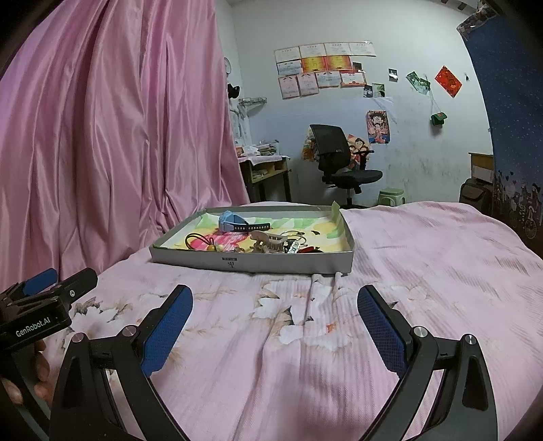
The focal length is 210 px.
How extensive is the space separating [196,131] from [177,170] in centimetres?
29.8

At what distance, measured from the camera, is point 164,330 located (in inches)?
2.91

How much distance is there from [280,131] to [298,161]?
1.299 feet

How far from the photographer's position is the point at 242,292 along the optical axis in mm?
257

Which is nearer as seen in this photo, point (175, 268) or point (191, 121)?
point (175, 268)

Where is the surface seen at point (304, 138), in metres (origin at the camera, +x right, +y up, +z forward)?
(0.329, 0.964, 2.058)

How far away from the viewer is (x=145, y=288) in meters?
0.238

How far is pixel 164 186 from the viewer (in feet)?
3.041

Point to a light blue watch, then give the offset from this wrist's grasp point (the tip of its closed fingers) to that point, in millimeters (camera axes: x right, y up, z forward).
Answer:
[234,222], offset (-89, 51, 340)

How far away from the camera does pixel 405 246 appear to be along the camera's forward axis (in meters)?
0.321

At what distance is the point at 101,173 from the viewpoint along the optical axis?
41.7cm

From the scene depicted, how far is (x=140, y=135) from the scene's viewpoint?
1.988ft

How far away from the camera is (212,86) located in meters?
1.090

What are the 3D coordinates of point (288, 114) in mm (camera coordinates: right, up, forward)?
(169, 1239, 2010)

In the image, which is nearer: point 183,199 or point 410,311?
point 410,311

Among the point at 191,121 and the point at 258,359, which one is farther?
the point at 191,121

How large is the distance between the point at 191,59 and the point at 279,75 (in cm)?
127.4

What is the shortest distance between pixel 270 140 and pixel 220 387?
2314 mm
